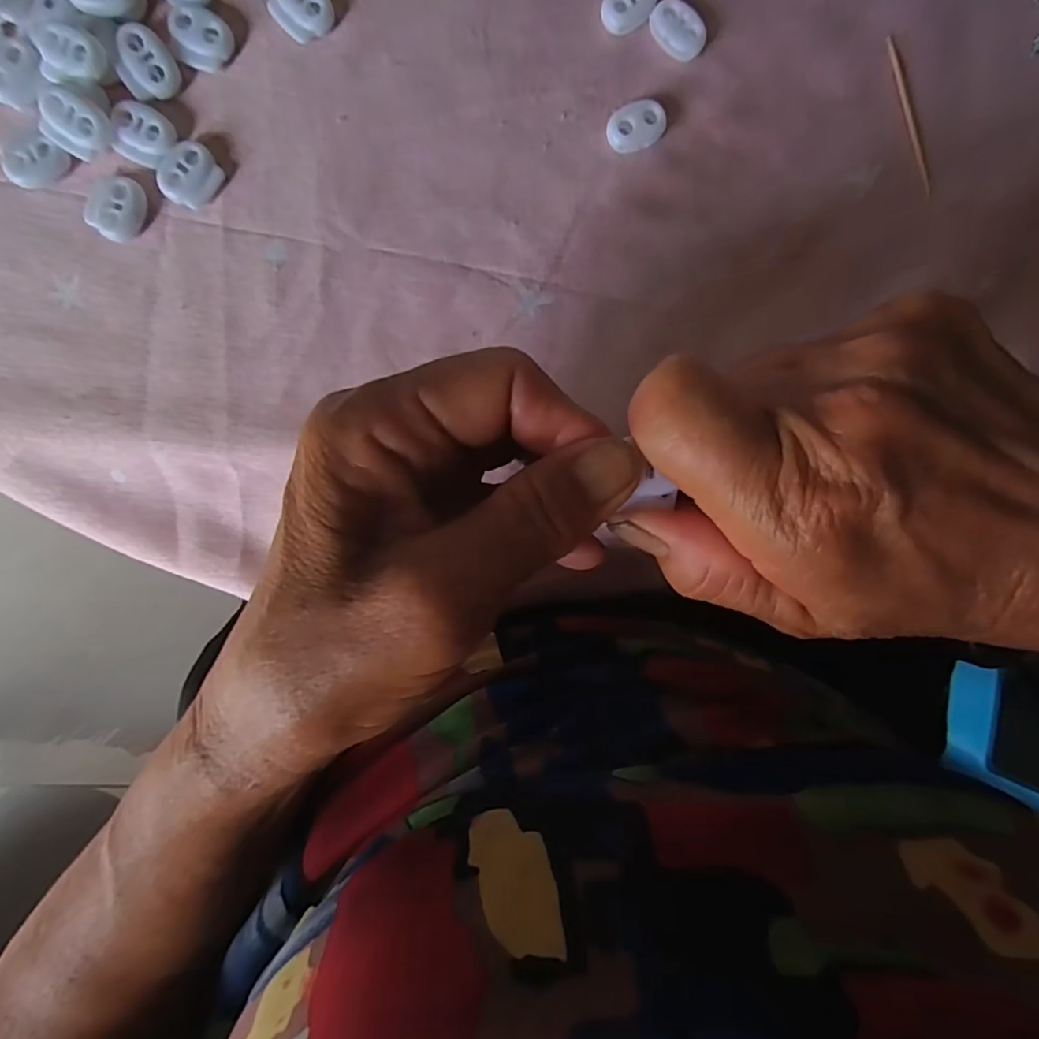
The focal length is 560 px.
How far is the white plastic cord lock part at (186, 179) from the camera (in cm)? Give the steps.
Edge pixels: (166, 154), (213, 200)
True size ≈ 2.4 cm
Apparent size = √((213 - 166)² + (200 - 154)²) = 66 px
Distance from the camera = focal length · true size / apparent size = 560 · 2.4 / 66 = 20.4 cm
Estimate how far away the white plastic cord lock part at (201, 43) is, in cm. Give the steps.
Edge pixels: (170, 37), (235, 38)
True size ≈ 2.3 cm
Apparent size = √((235 - 170)² + (38 - 37)²) = 65 px
Distance from the camera = focal length · true size / apparent size = 560 · 2.3 / 65 = 19.8 cm
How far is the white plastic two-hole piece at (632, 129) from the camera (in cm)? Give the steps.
Edge pixels: (606, 126), (666, 126)
True size ≈ 2.3 cm
Apparent size = 666 - 606 = 60 px
Distance from the camera = focal length · true size / apparent size = 560 · 2.3 / 60 = 21.5 cm
